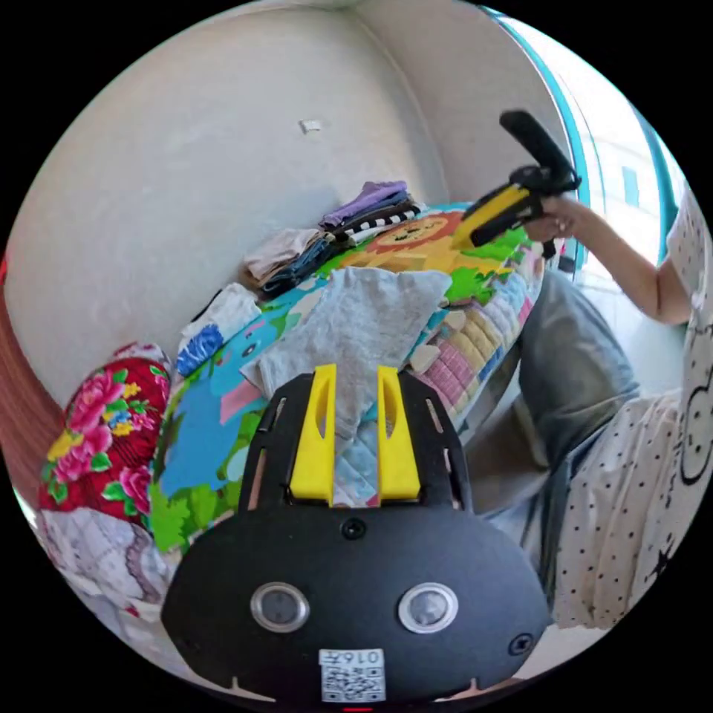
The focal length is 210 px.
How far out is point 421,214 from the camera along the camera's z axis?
2.420ft

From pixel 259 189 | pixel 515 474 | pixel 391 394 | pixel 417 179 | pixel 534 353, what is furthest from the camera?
pixel 417 179

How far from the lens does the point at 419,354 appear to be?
25.9 cm

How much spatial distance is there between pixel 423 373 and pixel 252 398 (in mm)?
294

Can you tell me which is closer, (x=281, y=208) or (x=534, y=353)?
(x=534, y=353)

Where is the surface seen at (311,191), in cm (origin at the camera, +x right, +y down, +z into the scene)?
(-24.4, -90.1, 85.6)

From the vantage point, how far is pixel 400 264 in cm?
45.5

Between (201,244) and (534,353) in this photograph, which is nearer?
(534,353)

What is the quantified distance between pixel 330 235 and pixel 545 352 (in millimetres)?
791

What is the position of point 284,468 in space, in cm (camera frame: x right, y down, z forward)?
(-2.6, 3.7, 6.5)

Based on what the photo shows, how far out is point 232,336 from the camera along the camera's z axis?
634 millimetres

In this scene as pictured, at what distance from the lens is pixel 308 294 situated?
58.0 centimetres

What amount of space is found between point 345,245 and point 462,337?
2.261 ft

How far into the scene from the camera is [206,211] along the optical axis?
25.26 inches

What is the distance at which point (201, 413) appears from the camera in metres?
0.392

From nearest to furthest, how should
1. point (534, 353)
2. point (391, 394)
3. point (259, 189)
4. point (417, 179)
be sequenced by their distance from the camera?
point (391, 394), point (534, 353), point (259, 189), point (417, 179)

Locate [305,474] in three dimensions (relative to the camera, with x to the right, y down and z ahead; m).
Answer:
(-0.018, 0.038, 0.064)

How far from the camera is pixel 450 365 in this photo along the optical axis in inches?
10.66

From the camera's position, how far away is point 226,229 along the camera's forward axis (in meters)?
0.739

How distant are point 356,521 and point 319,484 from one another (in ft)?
0.062

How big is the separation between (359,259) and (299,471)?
2.133 feet

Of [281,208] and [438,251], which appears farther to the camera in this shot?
[281,208]

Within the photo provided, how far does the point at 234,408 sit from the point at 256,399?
60 millimetres
